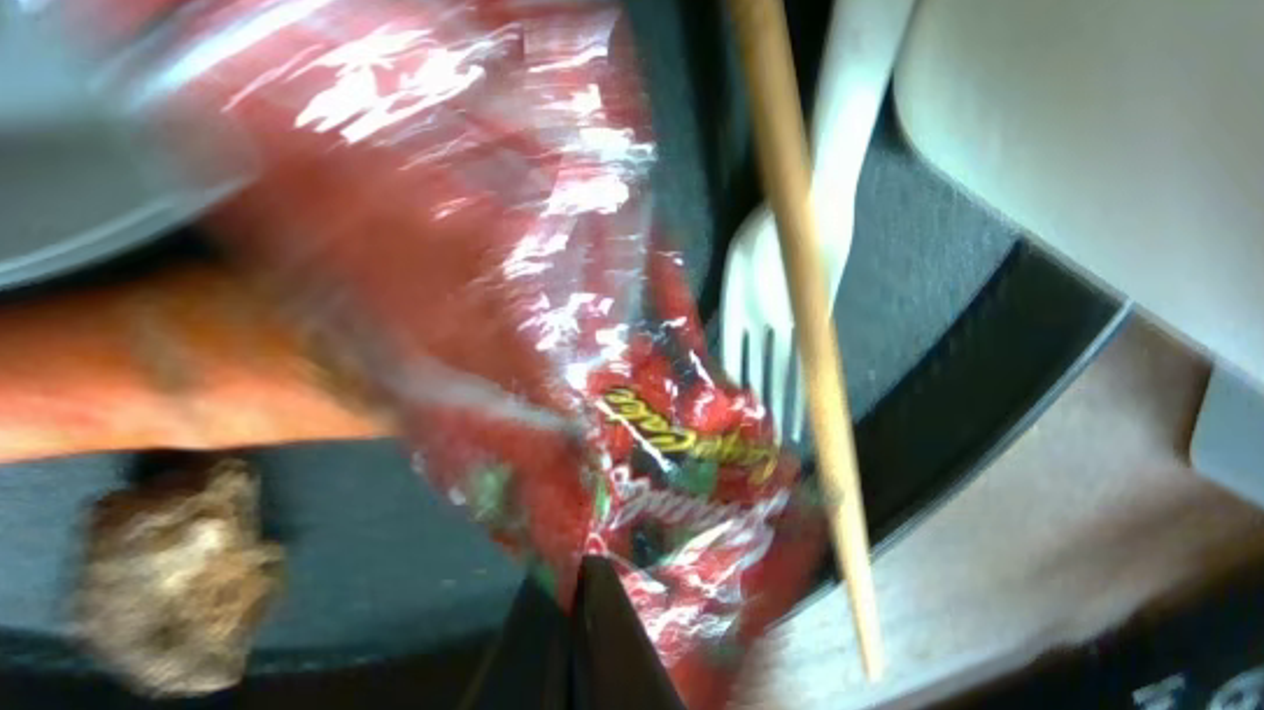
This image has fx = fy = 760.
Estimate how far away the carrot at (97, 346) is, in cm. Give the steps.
Actual span ~ 2.3 cm
Edge pixels: (92, 290), (109, 450)
Span in the image = sqrt((109 - 92)**2 + (450 - 290)**2) = 161 px
Depth = focal length * actual span / span in the image = 760 * 2.3 / 161 = 10.9 cm
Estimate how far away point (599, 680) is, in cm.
6.4
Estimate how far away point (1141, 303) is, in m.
0.11
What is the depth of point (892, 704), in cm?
27.2
